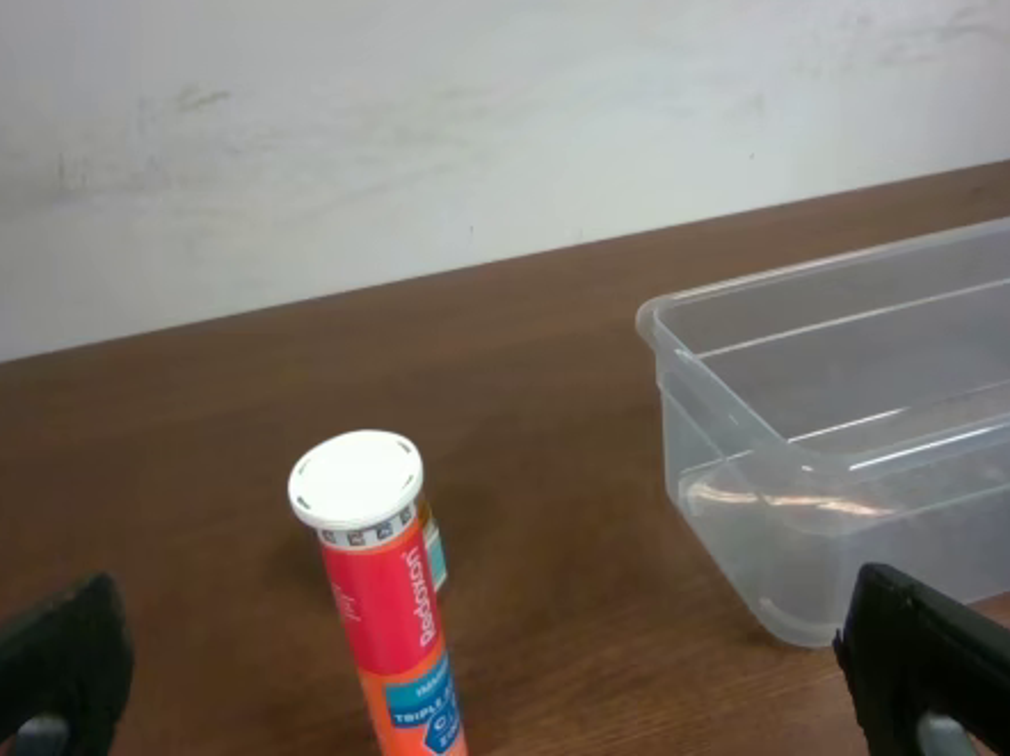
> Any idea how wide the white cap is (cm)? Roughly is fine. Digits only.
3
